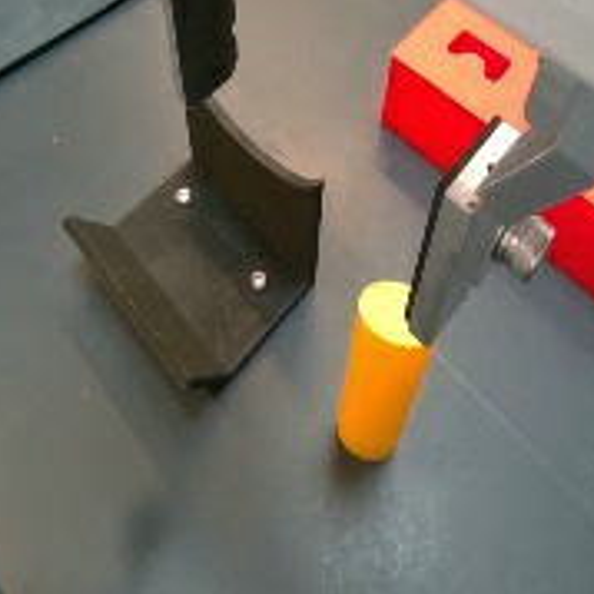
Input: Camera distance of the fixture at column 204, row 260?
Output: roughly 341 millimeters
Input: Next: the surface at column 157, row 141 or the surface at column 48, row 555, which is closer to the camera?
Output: the surface at column 48, row 555
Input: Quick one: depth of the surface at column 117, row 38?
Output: roughly 446 millimeters
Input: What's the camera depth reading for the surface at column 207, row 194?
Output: roughly 365 millimeters
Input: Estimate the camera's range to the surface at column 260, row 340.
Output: roughly 319 millimeters
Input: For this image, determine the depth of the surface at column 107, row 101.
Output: roughly 412 millimeters
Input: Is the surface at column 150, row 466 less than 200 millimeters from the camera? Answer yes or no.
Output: no
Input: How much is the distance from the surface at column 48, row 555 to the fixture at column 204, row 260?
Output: roughly 156 millimeters
